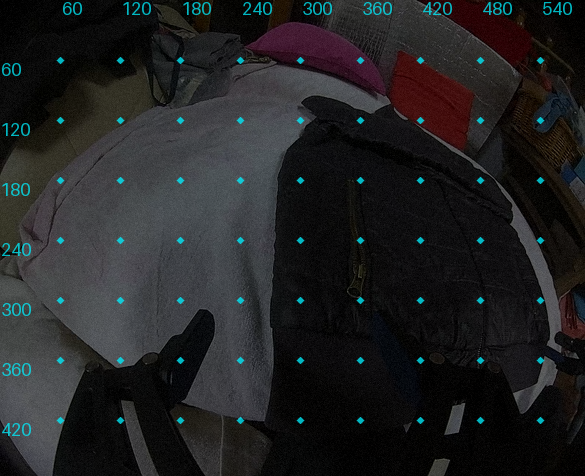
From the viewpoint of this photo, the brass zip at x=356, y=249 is 0.184 meters away.
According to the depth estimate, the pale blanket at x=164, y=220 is 0.203 meters from the camera.
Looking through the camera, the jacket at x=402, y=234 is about 0.211 meters away.
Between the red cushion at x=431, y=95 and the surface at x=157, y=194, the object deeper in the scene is the red cushion at x=431, y=95.
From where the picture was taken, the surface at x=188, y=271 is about 0.182 meters away.
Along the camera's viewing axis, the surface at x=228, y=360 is 0.154 meters out.
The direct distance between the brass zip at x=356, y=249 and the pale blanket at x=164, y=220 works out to 0.188 meters.
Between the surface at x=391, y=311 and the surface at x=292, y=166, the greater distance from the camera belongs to the surface at x=292, y=166.
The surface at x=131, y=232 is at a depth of 0.190 meters.
